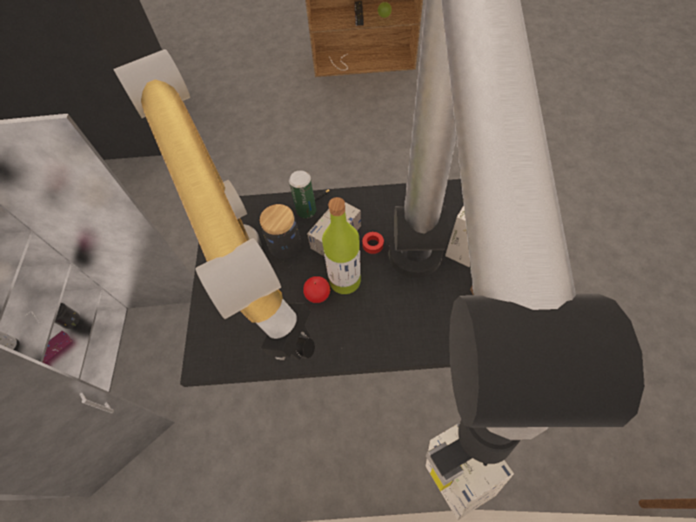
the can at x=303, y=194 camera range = 104.3 centimeters
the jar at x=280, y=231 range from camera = 97.0 centimeters
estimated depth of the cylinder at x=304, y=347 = 74.5 centimeters
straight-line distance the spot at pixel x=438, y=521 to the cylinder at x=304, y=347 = 43.7 centimeters
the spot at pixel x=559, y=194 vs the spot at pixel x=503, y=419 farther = the spot at pixel x=559, y=194
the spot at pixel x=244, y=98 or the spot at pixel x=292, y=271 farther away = the spot at pixel x=244, y=98
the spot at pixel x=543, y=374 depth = 28.5 centimeters
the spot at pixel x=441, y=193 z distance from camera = 82.7 centimeters
